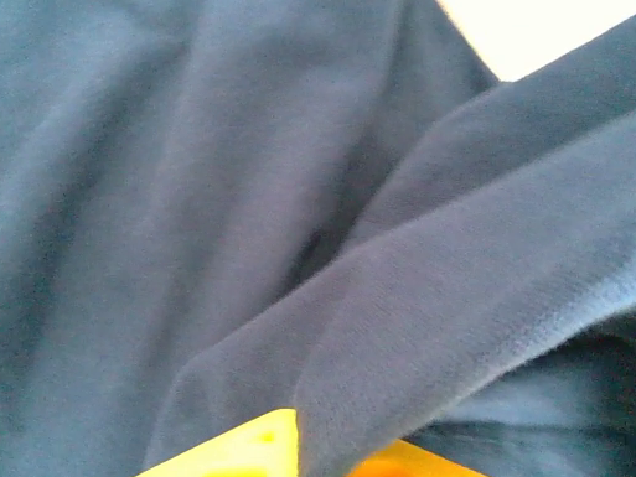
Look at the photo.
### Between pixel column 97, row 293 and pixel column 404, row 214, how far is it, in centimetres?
approximately 10.7 centimetres

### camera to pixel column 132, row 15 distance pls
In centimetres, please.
approximately 17.9 centimetres

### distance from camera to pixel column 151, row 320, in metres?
approximately 0.166 metres

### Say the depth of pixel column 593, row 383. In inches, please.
approximately 6.1 inches

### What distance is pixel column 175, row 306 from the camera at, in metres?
approximately 0.167 metres

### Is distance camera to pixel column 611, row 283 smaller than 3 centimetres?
no

